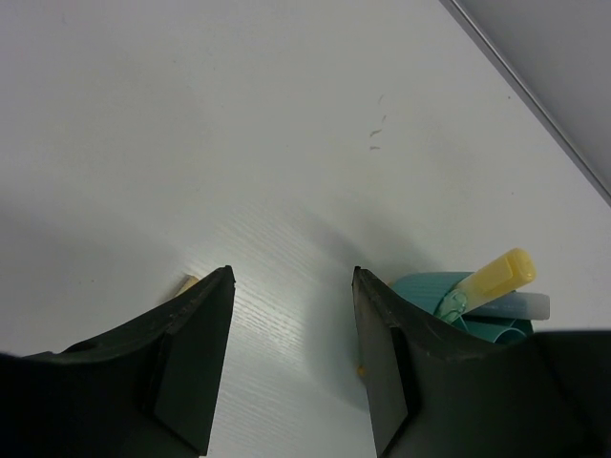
the spot at (x=439, y=421) distance from lens - 2.4 inches
farther from viewpoint the spot at (x=140, y=27) vs the spot at (x=394, y=231) - The spot at (x=394, y=231)
farther target (the spot at (x=165, y=88), the spot at (x=594, y=92)) - The spot at (x=594, y=92)
the spot at (x=179, y=231) observed depth - 11.5 inches
depth to the spot at (x=297, y=444) - 12.8 inches
range the spot at (x=140, y=27) to the spot at (x=594, y=92) - 24.4 inches
the spot at (x=439, y=421) → the spot at (x=179, y=231) length - 10.4 inches
